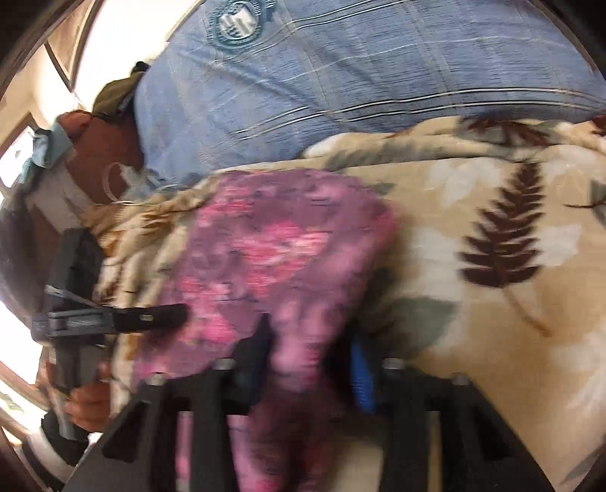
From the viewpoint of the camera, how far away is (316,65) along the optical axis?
22.2 cm

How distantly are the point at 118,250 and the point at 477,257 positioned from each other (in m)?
0.556

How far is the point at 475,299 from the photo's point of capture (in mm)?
104

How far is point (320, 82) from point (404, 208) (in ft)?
0.686

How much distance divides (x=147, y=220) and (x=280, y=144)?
1.033 feet

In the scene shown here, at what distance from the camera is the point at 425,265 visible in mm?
133

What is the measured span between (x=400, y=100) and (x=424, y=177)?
0.120 m

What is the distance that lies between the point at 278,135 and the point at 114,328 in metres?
0.319

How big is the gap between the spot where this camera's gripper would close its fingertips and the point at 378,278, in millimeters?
55

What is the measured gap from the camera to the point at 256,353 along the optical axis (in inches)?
3.54

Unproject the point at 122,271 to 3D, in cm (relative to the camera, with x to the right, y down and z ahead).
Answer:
(-36.5, 2.4, 36.1)

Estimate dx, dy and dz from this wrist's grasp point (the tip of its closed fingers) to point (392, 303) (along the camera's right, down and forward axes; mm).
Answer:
(52, -10, 2)

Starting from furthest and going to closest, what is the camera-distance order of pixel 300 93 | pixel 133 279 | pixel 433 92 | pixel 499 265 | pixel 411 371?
pixel 133 279
pixel 300 93
pixel 433 92
pixel 499 265
pixel 411 371

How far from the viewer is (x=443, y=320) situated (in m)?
0.109

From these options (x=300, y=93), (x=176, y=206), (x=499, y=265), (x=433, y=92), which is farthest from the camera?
(x=176, y=206)

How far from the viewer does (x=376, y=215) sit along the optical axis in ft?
0.420

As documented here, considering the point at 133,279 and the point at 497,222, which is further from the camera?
the point at 133,279

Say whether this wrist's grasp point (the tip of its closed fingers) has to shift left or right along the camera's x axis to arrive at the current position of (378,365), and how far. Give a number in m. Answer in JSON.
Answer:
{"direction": "right", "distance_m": 0.027}

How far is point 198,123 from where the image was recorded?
0.354 m

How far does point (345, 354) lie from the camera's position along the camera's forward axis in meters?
0.099

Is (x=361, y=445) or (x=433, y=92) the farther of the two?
(x=433, y=92)

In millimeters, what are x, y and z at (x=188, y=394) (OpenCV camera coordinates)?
(-41, 47, 64)

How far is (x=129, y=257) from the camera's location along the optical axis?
37.0 cm

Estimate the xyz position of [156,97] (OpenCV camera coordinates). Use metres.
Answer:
(-0.356, -0.388, 0.367)

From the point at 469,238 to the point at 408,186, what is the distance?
0.075 metres

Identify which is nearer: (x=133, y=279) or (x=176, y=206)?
(x=133, y=279)

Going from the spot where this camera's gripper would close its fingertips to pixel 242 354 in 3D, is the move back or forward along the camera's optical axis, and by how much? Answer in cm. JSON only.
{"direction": "back", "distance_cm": 4.1}
